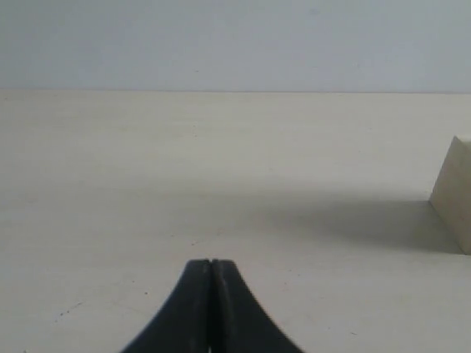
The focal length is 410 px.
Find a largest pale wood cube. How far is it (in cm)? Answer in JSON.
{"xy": [455, 193], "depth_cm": 38.4}
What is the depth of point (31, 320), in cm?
30.6
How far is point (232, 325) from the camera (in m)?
0.081
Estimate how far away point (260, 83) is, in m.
0.662
